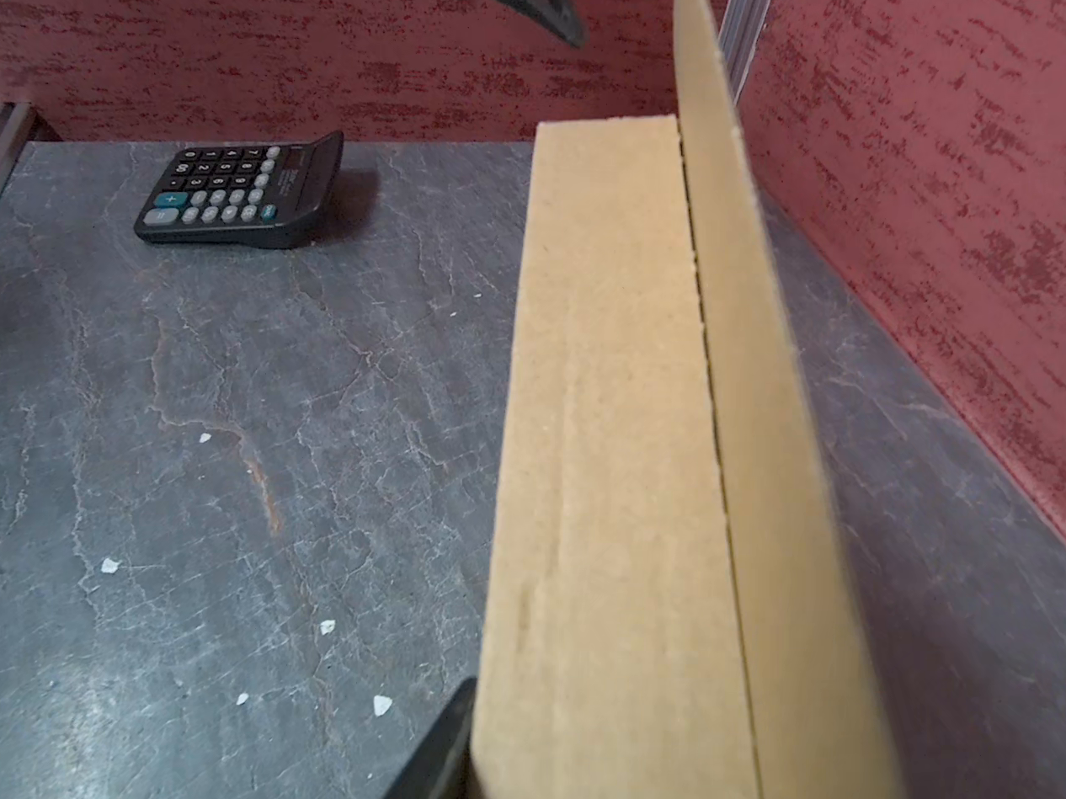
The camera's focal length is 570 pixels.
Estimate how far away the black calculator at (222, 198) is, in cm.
43.7
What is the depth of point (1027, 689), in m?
0.344
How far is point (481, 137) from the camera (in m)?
0.693
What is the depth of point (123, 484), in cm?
32.1
